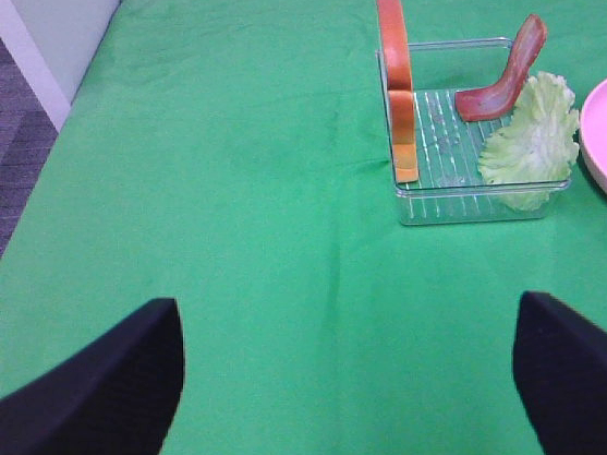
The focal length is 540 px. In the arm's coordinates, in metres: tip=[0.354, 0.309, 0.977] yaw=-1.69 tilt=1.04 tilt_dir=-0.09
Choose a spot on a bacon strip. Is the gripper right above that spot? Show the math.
Bacon strip: pixel (487, 103)
Going straight down, the gripper lands: below the picture
Gap right in the picture ≈ 0.134 m
Gap up in the picture ≈ 0.348 m
Picture right, in the arm's axes = (cos(yaw), sin(yaw)) = (cos(-1.69), sin(-1.69)) = (-0.119, -0.993)
Picture up, in the arm's axes = (-sin(yaw), cos(yaw)) = (0.993, -0.119)
Move = gap right × picture right + gap up × picture up = 0.134 × (-0.119, -0.993) + 0.348 × (0.993, -0.119) = (0.330, -0.174) m
New position = tip + move = (0.354, 0.309) + (0.330, -0.174) = (0.684, 0.135) m
Length of the move = √(0.330² + (-0.174)²) = 0.373 m
Lined up (within 0.02 m)? 0.373 ≥ 0.02, so no
